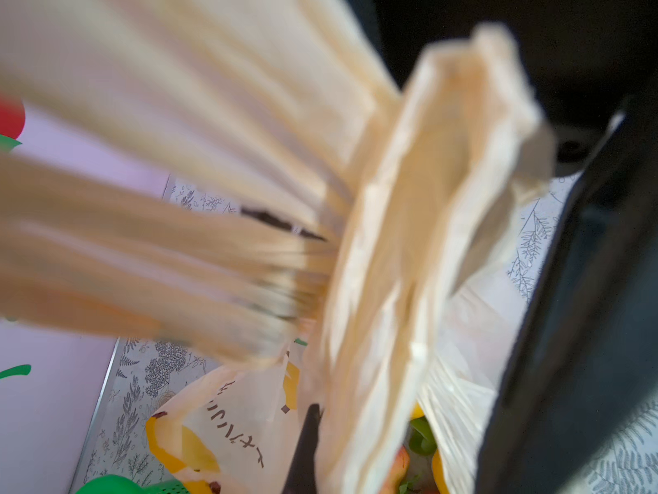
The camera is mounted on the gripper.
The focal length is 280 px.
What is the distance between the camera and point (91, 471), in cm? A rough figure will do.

Its depth is about 37 cm.

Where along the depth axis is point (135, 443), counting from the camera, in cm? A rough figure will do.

It's 37 cm away.

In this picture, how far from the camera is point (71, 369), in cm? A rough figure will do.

Estimated at 39 cm.

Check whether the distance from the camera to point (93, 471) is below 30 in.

Yes

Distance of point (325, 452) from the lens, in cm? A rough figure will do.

It's roughly 7 cm from the lens.

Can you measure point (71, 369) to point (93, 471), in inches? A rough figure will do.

I'd say 6 in.

